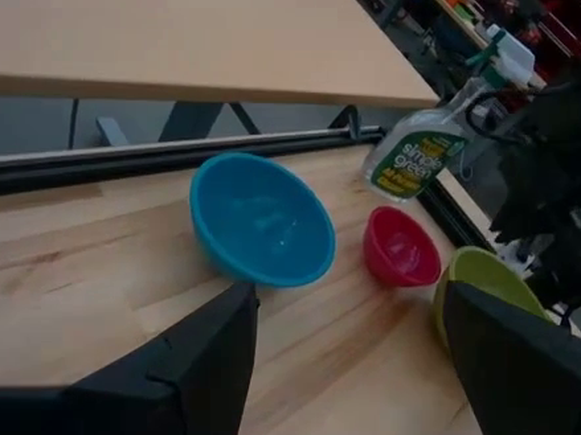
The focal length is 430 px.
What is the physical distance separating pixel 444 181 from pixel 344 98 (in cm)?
26.0

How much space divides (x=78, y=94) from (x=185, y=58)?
15.2 centimetres

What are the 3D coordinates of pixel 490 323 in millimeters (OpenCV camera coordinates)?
(39, 21, 80)

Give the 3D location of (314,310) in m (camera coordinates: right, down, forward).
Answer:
(0.027, 0.101, 0.465)

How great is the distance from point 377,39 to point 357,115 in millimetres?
414

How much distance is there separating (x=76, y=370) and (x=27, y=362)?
0.031 metres

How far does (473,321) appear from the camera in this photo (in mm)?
87

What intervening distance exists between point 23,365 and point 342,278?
0.330 meters

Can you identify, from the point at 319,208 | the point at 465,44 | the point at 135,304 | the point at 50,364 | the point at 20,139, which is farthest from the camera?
the point at 465,44

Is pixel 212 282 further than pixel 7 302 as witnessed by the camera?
Yes

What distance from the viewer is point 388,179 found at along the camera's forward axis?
0.661m

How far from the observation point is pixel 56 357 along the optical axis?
313 millimetres

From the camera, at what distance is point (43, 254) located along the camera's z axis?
0.353 m

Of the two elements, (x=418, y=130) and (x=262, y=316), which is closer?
(x=262, y=316)

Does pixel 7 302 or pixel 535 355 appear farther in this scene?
pixel 7 302

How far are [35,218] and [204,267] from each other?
0.148 m

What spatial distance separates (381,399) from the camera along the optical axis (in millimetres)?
436

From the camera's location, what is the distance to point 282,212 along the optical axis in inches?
18.54

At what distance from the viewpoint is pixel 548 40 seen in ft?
11.897

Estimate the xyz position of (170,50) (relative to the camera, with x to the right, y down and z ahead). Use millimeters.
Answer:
(-149, -207, 548)

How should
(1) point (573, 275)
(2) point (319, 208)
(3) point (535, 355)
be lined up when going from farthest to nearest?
(1) point (573, 275), (2) point (319, 208), (3) point (535, 355)

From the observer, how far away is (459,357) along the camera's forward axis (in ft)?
0.307

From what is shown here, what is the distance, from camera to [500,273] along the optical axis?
0.591 meters
